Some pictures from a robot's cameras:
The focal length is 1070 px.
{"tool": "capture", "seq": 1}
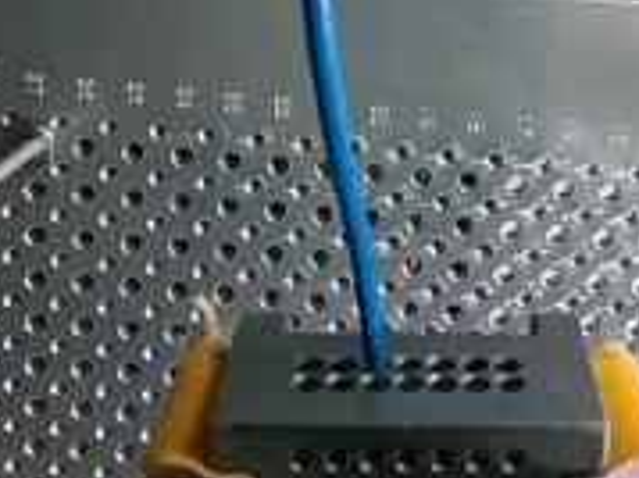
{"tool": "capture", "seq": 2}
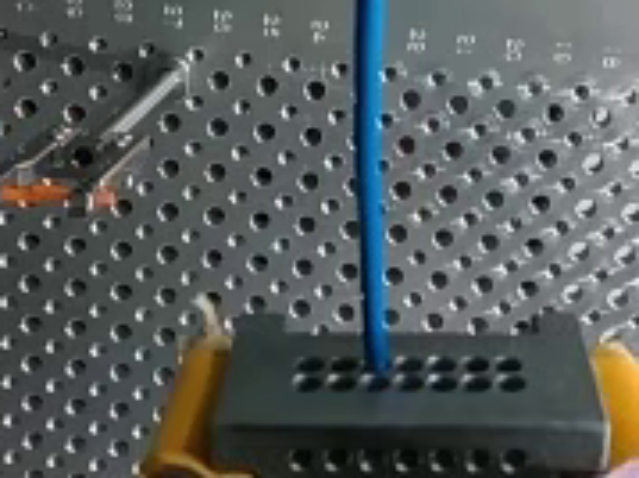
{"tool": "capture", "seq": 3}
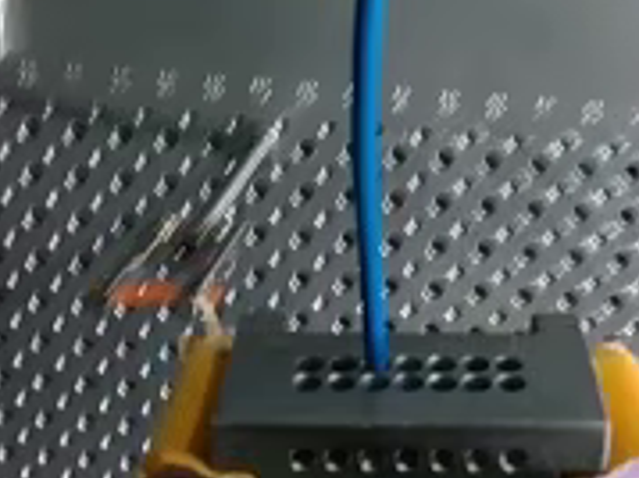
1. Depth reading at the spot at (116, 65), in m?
0.46
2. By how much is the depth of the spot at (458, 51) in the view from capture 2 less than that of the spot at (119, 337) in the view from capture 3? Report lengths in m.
0.07
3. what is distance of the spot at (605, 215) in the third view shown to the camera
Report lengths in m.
0.45
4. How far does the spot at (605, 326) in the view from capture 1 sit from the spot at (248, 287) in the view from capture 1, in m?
0.16
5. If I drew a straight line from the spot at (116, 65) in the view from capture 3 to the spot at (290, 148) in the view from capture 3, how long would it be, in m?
0.08
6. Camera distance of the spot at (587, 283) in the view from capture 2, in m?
0.47
